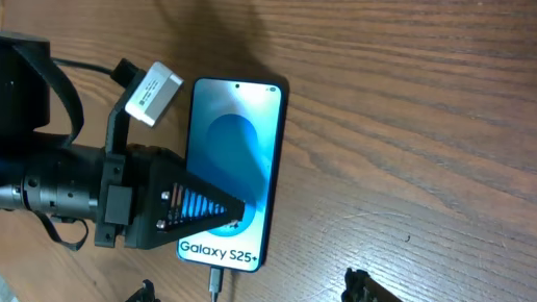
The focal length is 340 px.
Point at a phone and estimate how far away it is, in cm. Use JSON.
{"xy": [238, 105], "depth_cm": 27.6}
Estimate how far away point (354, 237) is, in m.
0.24
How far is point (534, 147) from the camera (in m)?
0.18
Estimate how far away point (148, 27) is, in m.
0.38
